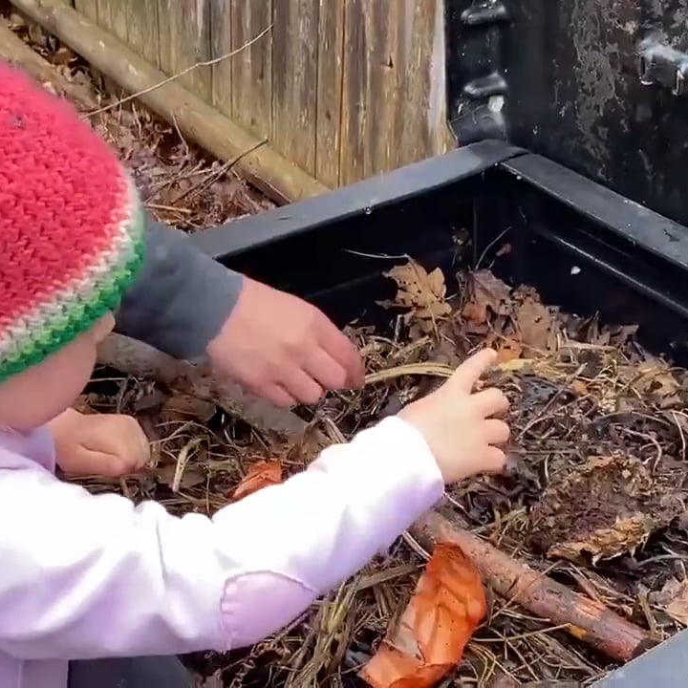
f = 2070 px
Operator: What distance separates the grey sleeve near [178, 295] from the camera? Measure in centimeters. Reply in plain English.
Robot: Measured from the camera, the grey sleeve near [178, 295] is 128.9 cm away.
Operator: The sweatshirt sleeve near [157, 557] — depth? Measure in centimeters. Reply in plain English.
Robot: As far as I can tell, the sweatshirt sleeve near [157, 557] is 102.9 cm from the camera.
